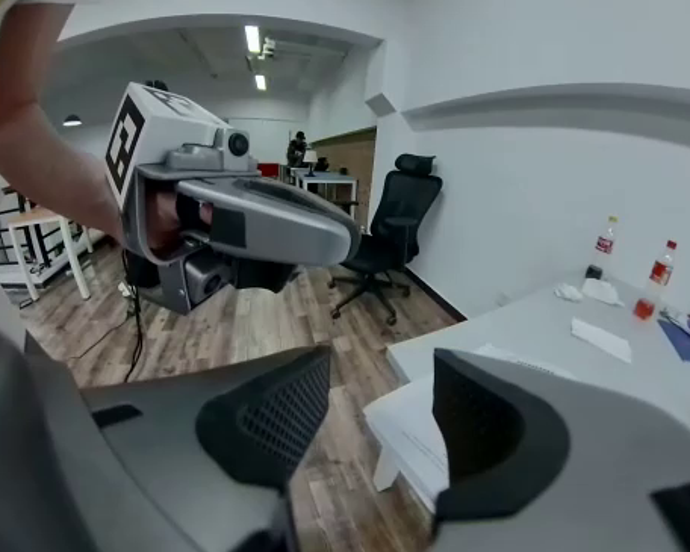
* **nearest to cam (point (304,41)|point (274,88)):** point (304,41)
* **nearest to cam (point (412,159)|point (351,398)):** point (351,398)
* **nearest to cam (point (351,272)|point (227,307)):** point (227,307)
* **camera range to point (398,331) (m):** 1.5
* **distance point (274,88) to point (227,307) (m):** 5.4
